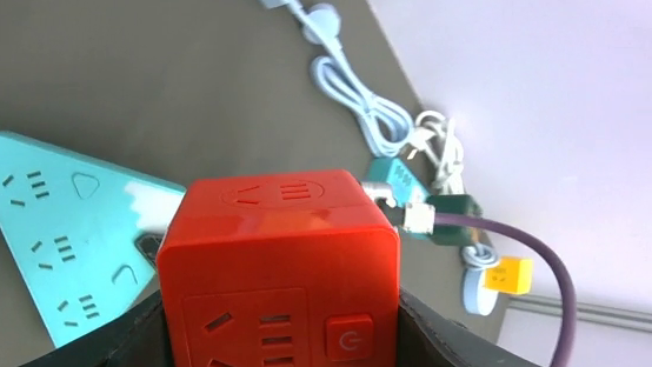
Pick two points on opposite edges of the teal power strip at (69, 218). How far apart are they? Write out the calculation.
True size ≈ 9.6 cm
Edges: (8, 247), (155, 178)
Apparent size = √((155 - 8)² + (247 - 178)²) = 162 px
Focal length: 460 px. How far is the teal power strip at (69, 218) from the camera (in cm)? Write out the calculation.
Distance = focal length × true size / apparent size = 460 × 9.6 / 162 = 27.3 cm
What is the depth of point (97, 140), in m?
0.33
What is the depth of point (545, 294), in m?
0.98
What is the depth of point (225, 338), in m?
0.11
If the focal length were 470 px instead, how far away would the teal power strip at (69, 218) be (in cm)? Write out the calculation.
Distance = focal length × true size / apparent size = 470 × 9.6 / 162 = 27.9 cm
